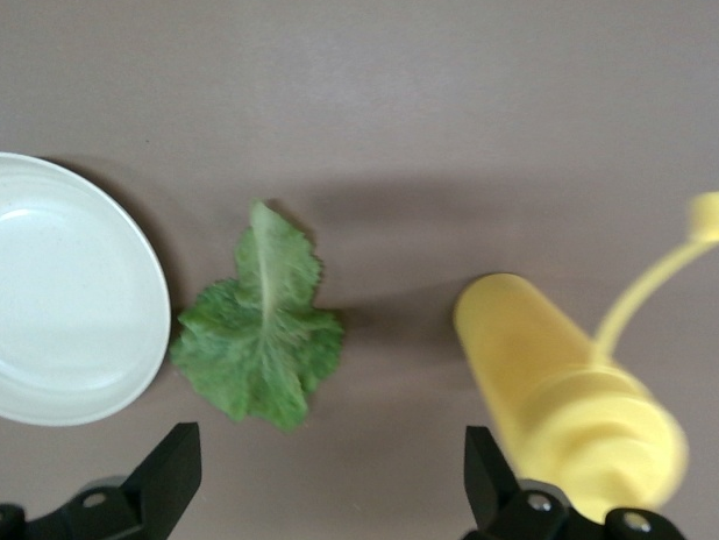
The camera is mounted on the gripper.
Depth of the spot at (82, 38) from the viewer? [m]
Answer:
That's 0.290 metres.
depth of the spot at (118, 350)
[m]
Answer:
It's 0.341 metres away.
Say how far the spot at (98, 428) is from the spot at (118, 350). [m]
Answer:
0.080 metres or so.
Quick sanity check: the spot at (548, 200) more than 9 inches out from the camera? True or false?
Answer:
true
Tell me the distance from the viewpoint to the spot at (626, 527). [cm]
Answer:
Around 9.3 centimetres.
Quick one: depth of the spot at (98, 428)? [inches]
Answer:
I'd say 14.5 inches.
